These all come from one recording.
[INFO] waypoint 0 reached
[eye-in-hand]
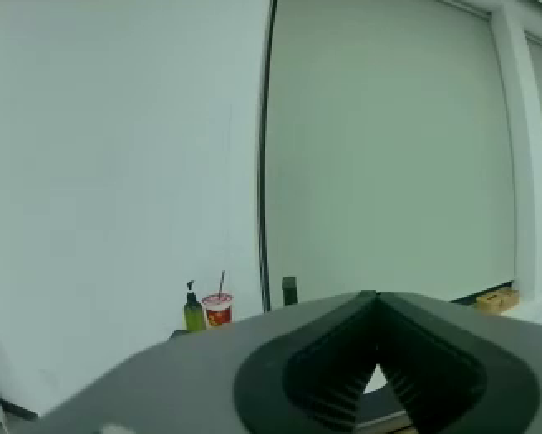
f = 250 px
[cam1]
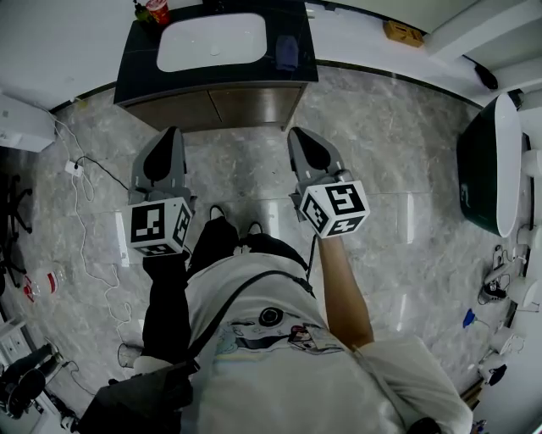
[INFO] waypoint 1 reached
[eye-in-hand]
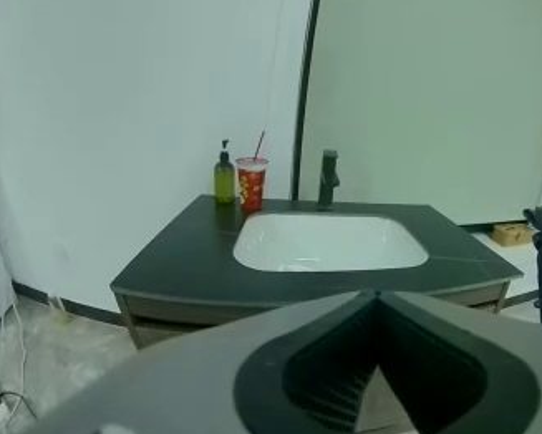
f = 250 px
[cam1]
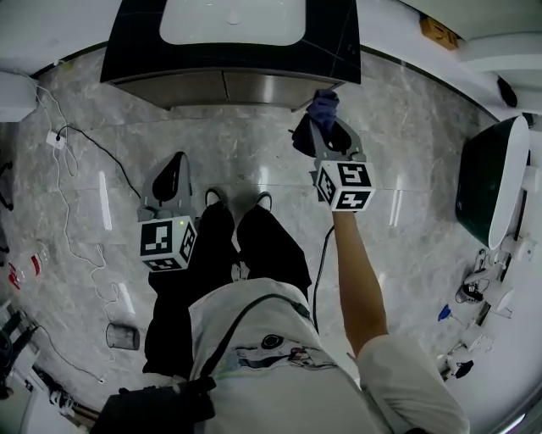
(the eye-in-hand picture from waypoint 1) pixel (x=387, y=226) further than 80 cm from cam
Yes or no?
no
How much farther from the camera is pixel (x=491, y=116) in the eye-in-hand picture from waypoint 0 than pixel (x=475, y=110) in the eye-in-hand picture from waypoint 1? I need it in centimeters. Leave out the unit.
19.7
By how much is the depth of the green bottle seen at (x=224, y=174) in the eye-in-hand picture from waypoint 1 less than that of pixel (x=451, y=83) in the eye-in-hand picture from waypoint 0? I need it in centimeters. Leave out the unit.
27.3
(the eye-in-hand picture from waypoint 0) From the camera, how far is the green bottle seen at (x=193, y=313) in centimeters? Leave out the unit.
74.9
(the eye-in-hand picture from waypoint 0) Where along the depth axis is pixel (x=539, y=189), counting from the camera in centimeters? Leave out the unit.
86.9
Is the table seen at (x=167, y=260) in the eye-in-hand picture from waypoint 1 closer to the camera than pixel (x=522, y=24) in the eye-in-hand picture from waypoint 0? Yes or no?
yes
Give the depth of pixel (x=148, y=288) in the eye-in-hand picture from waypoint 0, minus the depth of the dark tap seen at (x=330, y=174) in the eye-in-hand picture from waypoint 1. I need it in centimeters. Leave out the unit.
24.0
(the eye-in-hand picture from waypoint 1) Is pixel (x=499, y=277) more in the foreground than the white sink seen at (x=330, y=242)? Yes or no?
yes
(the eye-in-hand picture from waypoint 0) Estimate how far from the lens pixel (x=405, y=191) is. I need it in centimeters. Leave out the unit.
101.4
